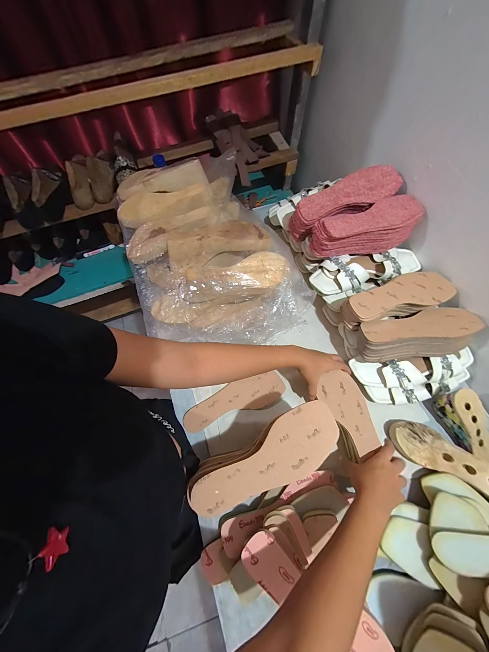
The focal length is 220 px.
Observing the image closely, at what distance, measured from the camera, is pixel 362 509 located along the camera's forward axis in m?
0.323

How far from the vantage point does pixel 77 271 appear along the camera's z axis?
2.878 ft

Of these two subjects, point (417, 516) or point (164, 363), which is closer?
point (164, 363)

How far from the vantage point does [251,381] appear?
539 mm

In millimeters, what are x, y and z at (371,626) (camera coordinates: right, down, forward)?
(184, 434, 324)

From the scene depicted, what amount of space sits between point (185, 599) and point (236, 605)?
2.661ft

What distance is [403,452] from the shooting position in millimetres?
464

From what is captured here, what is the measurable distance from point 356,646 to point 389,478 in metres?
0.227

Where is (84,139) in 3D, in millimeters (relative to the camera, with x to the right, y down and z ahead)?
(-551, -642, 772)

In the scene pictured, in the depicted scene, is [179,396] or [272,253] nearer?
[272,253]

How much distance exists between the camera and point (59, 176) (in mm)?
731

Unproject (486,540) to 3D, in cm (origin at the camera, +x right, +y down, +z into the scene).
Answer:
(38.5, 34.1, 35.7)

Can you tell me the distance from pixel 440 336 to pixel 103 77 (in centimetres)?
102.9

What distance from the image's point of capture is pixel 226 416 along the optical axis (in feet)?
1.690

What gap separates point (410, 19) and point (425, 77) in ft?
0.442

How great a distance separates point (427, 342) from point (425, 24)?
684 mm

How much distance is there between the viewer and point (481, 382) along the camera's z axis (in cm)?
52.1

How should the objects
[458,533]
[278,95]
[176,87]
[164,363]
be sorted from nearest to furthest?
[164,363], [458,533], [176,87], [278,95]

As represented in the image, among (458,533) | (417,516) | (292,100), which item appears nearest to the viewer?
(458,533)

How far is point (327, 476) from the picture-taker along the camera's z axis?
0.443 metres

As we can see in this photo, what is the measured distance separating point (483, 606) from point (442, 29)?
1071 mm

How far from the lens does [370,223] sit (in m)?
0.491
